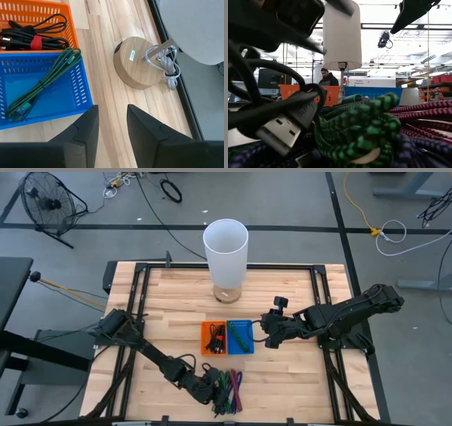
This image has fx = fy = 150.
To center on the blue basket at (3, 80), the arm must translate left.
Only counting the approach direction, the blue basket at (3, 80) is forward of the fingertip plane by 16.0 cm.
